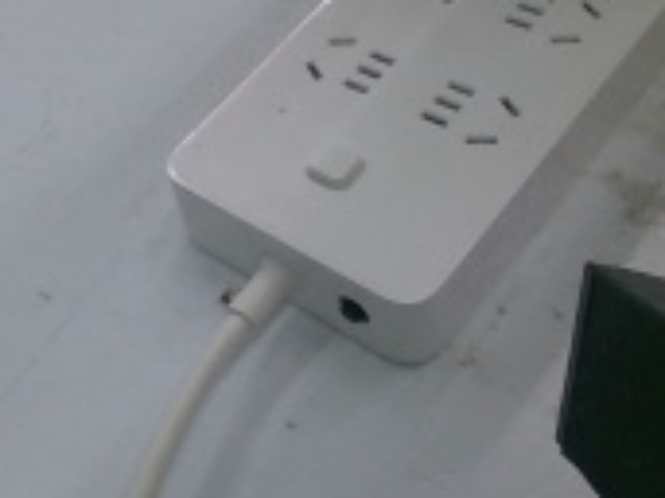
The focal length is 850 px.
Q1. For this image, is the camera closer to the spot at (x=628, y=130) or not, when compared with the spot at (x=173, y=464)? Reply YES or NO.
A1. NO

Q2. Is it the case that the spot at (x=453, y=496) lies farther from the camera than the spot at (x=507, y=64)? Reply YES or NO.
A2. NO

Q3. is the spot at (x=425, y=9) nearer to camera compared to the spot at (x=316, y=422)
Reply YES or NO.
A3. NO

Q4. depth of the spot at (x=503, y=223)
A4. 22.1 centimeters

